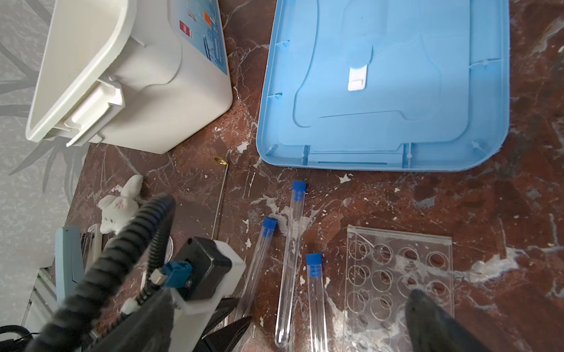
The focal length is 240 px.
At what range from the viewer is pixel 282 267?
0.904 feet

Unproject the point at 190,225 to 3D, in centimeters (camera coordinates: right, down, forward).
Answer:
(-13.9, 6.9, 37.0)

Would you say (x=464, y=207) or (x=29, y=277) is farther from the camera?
(x=29, y=277)

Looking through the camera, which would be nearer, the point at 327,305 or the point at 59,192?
the point at 327,305

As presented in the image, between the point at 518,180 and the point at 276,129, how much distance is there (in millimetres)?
239

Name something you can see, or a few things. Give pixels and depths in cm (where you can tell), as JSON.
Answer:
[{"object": "thin rod", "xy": [219, 201], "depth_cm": 34.4}, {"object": "outer tube", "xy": [260, 262], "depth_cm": 29.2}, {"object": "clear perforated rack", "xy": [396, 280]}]

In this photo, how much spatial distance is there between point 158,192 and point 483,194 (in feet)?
1.48

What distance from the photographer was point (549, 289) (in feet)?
0.54

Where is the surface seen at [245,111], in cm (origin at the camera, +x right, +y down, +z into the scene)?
(-5.5, -9.1, 35.5)

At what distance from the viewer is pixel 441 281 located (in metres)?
0.20

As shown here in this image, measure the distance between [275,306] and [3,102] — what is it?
759 millimetres

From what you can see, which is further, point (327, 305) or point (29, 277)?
point (29, 277)

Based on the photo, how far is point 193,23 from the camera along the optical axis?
12.77 inches

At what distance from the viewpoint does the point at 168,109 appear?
0.33 m

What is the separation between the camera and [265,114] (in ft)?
1.04

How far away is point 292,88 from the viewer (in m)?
0.31

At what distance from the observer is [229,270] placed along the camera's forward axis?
17.5 centimetres

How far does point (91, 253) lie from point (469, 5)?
680 mm
